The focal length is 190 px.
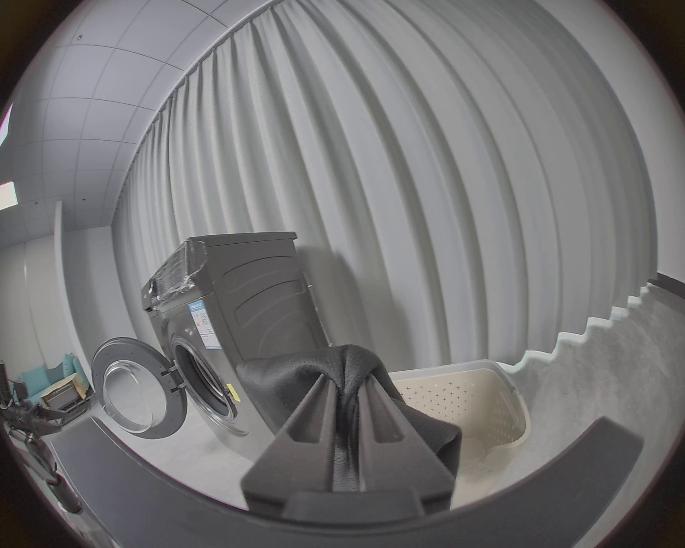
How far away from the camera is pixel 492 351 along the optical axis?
650 mm

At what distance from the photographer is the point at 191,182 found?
1.002 meters

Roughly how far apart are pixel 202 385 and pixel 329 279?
0.721m

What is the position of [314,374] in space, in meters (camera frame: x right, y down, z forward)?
(-0.015, 0.052, 0.088)

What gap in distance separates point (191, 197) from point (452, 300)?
1.676 meters

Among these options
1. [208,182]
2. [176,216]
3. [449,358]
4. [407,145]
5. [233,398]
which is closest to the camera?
[233,398]

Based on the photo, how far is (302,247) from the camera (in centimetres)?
80.5

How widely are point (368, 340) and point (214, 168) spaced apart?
4.577ft

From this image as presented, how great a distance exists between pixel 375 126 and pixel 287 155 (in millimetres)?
426

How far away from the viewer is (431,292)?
0.710m

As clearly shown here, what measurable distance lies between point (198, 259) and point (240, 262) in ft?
0.368

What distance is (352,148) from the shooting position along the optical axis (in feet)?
2.266

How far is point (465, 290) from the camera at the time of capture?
66.0 centimetres

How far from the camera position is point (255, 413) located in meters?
0.356

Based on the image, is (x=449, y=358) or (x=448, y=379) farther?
(x=449, y=358)

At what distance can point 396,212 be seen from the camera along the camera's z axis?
0.696 m

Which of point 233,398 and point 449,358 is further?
point 449,358

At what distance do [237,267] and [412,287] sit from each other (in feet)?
2.102

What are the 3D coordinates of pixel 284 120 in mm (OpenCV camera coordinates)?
(-296, -787, 756)

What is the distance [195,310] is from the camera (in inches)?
13.35

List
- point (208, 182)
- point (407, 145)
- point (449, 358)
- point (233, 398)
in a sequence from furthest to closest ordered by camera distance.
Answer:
point (208, 182)
point (449, 358)
point (407, 145)
point (233, 398)

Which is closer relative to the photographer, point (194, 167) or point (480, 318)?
point (480, 318)

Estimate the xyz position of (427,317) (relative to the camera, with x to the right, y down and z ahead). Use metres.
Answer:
(0.357, 0.183, 0.728)
